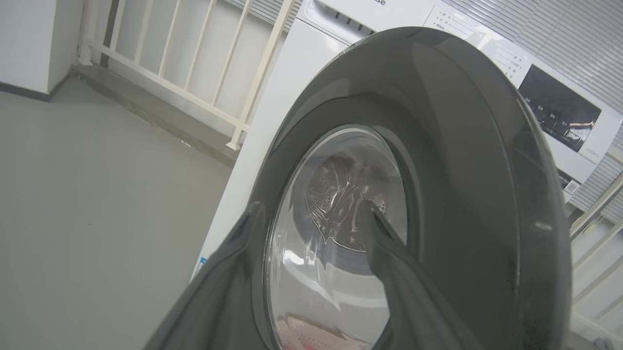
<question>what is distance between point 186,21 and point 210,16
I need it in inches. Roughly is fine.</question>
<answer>6</answer>
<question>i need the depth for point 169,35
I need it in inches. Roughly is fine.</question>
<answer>50</answer>
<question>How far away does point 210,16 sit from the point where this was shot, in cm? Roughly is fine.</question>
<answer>121</answer>
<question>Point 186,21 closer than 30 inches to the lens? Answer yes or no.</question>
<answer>No</answer>
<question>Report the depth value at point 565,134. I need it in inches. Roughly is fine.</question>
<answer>14</answer>
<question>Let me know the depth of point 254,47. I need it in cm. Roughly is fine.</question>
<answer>120</answer>
